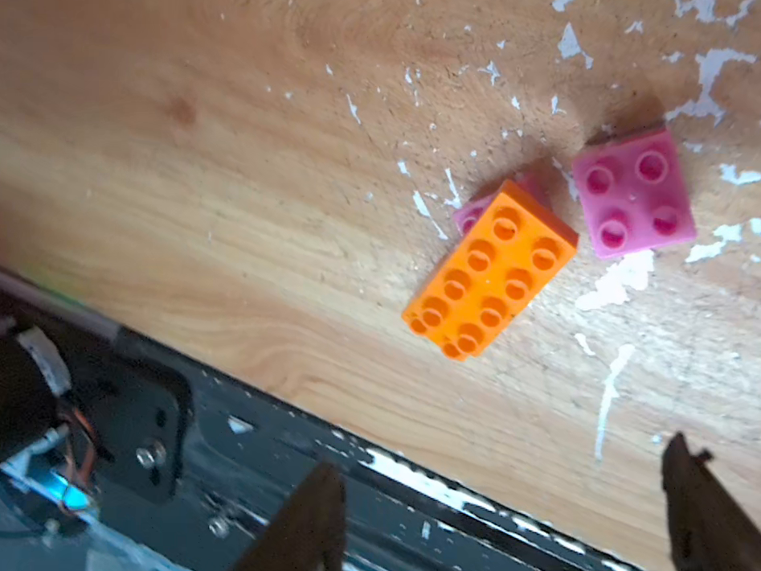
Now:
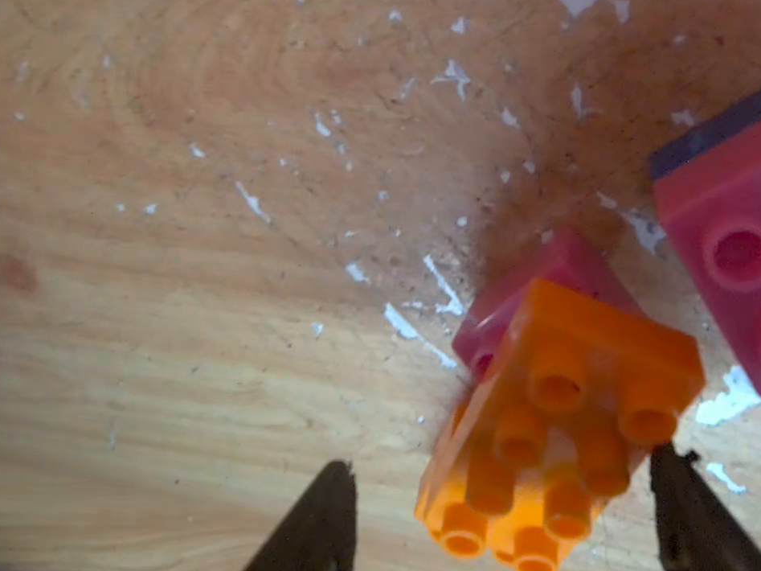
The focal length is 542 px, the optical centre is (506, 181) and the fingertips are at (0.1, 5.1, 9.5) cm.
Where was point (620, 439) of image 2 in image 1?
[530, 270]
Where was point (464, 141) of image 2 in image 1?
[487, 108]
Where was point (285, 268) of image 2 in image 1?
[360, 153]
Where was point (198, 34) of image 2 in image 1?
[352, 3]
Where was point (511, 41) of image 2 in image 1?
[527, 61]
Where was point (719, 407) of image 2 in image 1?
[590, 300]
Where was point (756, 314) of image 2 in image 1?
[601, 217]
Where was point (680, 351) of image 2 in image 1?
[567, 232]
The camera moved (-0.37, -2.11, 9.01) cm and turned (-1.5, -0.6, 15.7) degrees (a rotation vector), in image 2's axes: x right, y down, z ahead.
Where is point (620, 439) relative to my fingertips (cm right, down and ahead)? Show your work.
Match in image 1: (530, 270)
Lens distortion: small
With the camera's turn undone = (530, 270) rotated by (1.5, 0.6, -15.7) degrees = (557, 245)
Parallax in y = 245 − 439 = -194 px
Pixels from centre = 245 − 181 = 64 px
Depth = (focal length × move down − pixels from centre × move ahead) ÷ parallax = (542 × (-2.11) − 64 × 9.01) ÷ (-194) = (-1143.62 − 576.64) ÷ (-194) = -1720.26 ÷ (-194) = 8.9 cm
Right of the camera ≈ 1.9 cm
Down from the camera ≈ 3.9 cm
Offset = (right, down, depth) − fingertips = (1.9, 3.9, 8.9) − (0.1, 5.1, 9.5) = (1.8, -1.2, -0.6) cm
Would closing now pinch that exact spot? maybe
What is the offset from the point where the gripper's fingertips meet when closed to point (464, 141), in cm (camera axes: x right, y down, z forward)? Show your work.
Match in image 1: (487, 108)
Lens distortion: small, but non-square pixels can throw off triangulation
Depth by eye ≈ 12.2 cm
Right of the camera = (x − centre x) × depth ÷ focal length = (464 − 506) × 12.2 ÷ 542 = -0.9 cm
Down from the camera = (y − centre y) × depth ÷ focal length = (141 − 181) × 12.2 ÷ 542 = -0.9 cm
Offset = (right, down, depth) − fingertips = (-0.9, -0.9, 12.2) − (0.1, 5.1, 9.5) = (-1.0, -6.0, 2.7) cm
Would closing now pinch that exact spot? no
